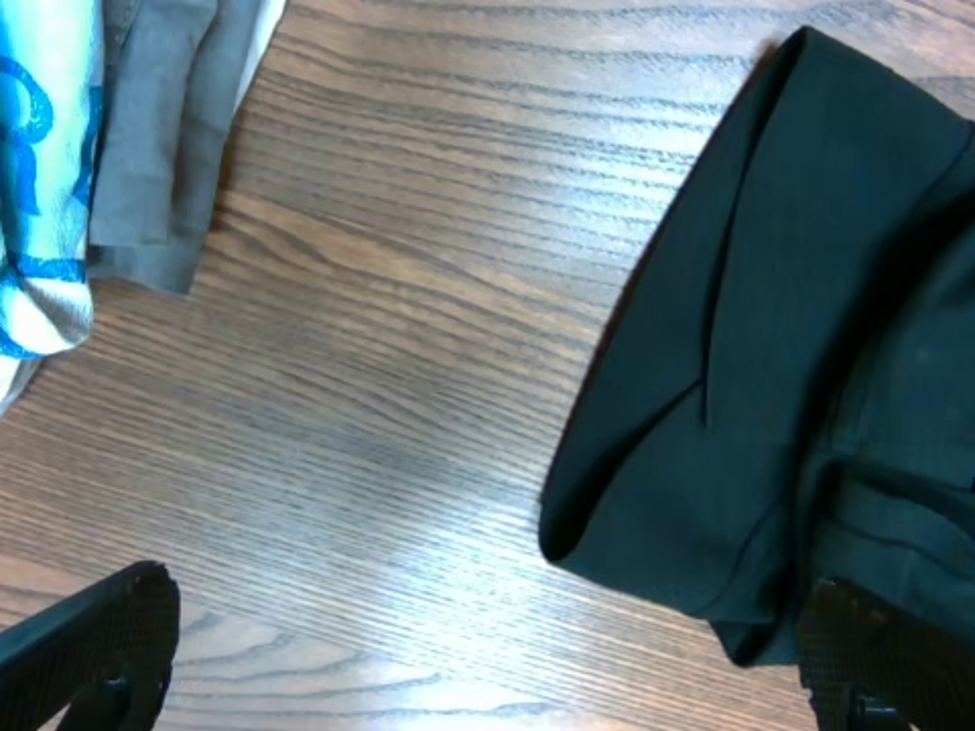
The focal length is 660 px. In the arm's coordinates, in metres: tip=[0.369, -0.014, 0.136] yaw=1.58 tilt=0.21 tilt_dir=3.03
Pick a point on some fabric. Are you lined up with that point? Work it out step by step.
Fabric: at (860, 407)
Spot straight below the gripper: (482, 361)
Error right in the image ≈ 0.135 m
Error up in the image ≈ -0.014 m
Image right, in the arm's axes = (cos(yaw), sin(yaw)) = (cos(1.58), sin(1.58)) = (-0.009, 1.000)
Image up, in the arm's axes = (-sin(yaw), cos(yaw)) = (-1.000, -0.009)
Move = error right * image right + error up * image up = 0.135 * (-0.009, 1.000) + (-0.014) * (-1.000, -0.009) = (0.013, 0.135) m
Goal = tip + move = (0.369, -0.014) + (0.013, 0.135) = (0.382, 0.121) m
Length of the move = sqrt(0.013^2 + 0.135^2) = 0.136 m
Lined up (within 0.02 m)? 0.136 >= 0.02, so no
